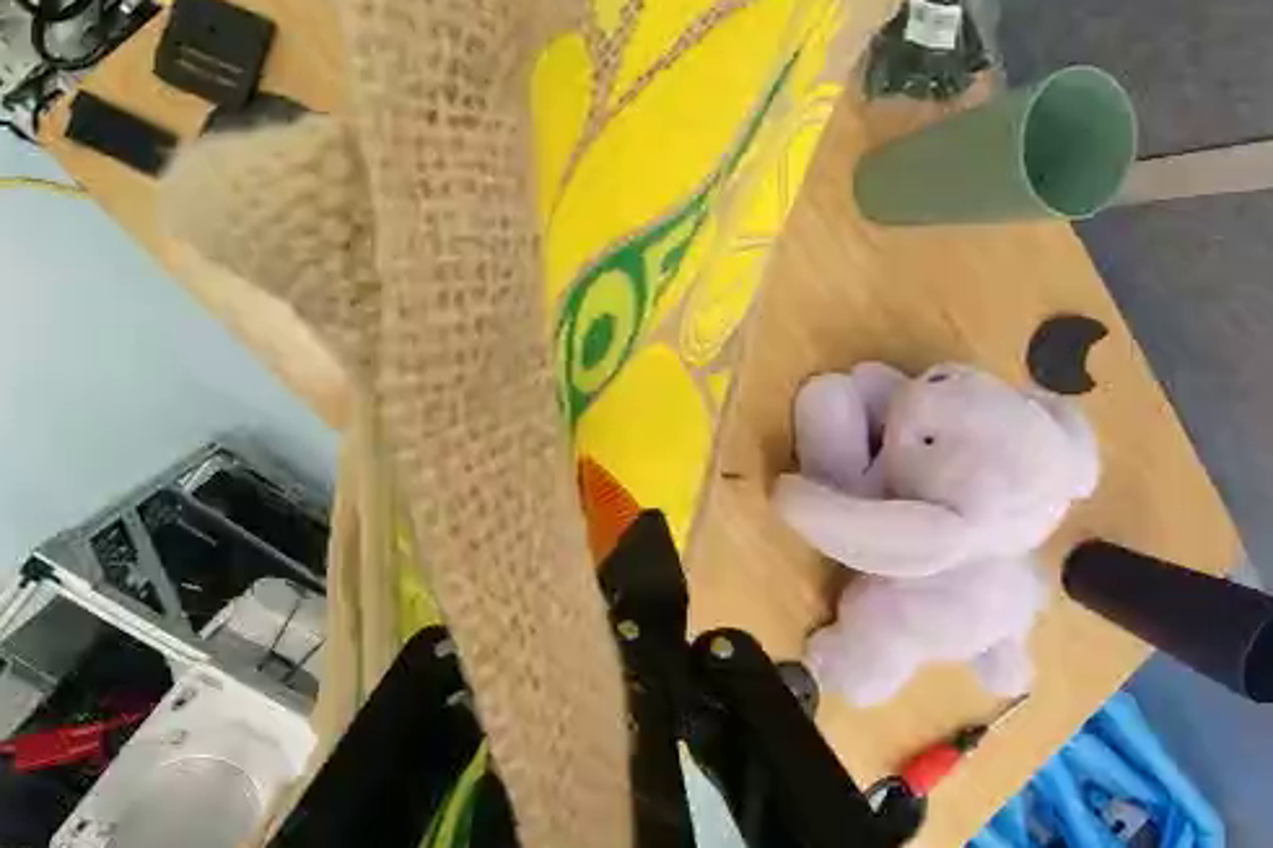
**Question:** The green cup @ <1048, 151> less wide than 6 cm?
**Answer:** Nope.

**Question:** Estimate depth: the green cup @ <1048, 151>. Measure in cm.
**Answer:** 42.5 cm.

